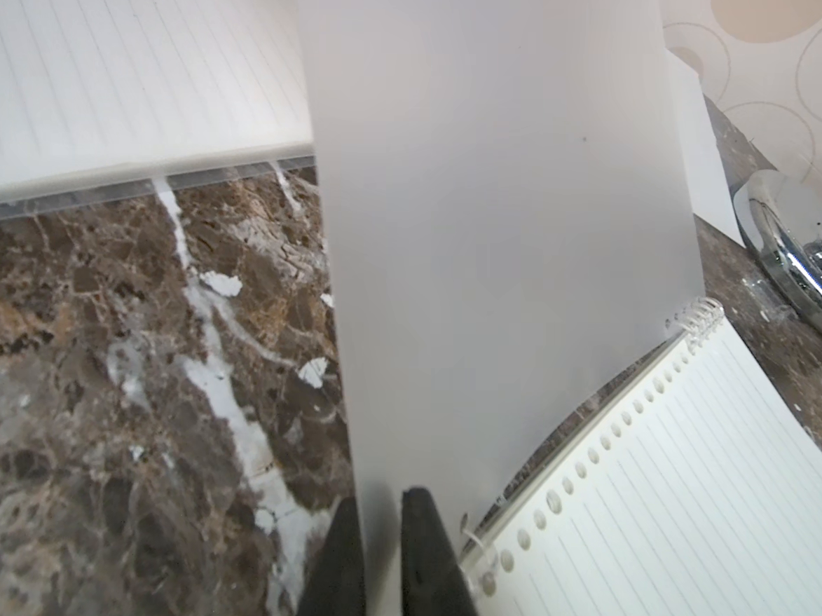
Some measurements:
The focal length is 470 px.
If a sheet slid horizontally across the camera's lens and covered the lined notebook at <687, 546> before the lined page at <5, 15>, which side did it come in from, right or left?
right
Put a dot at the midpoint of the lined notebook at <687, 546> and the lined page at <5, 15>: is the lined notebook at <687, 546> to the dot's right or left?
right
